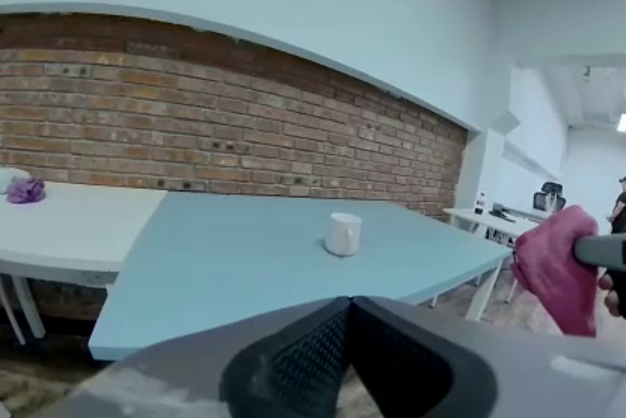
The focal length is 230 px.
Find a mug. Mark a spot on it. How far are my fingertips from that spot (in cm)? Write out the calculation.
Where the fingertips would meet: at (355, 285), depth ≈ 11.0 cm
Mug: at (344, 236), depth ≈ 50.7 cm
Ahead = object depth - fingertip depth = 50.7 - 11.0 = 39.7 cm
Right of the fingertips ≈ 0.2 cm
Down from the fingertips ≈ 7.2 cm
Total distance = √(ahead² + right² + down²) = √(39.7² + 0.2² + 7.2²) = 40.3 cm
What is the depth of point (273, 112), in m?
0.938
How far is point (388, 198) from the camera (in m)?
1.373
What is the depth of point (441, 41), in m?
1.193
